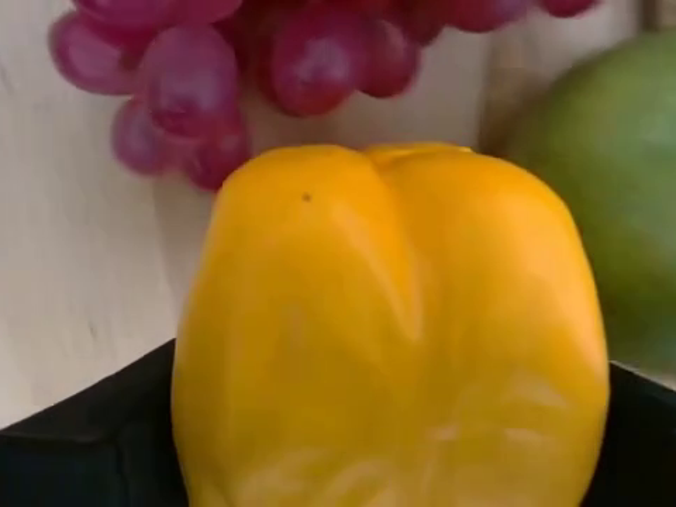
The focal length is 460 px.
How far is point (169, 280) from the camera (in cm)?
12.9
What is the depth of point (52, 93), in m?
0.11
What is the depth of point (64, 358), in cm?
13.2
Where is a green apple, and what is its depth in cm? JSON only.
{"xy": [662, 183], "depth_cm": 7.6}
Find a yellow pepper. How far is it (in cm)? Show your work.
Pixel: (387, 324)
Opposite edges: (180, 325), (602, 325)
Size in pixels = 602 - 180 = 422 px
Actual size ≈ 5.9 cm
Depth = focal length × actual size / size in pixels = 460 × 5.9 / 422 = 6.4 cm
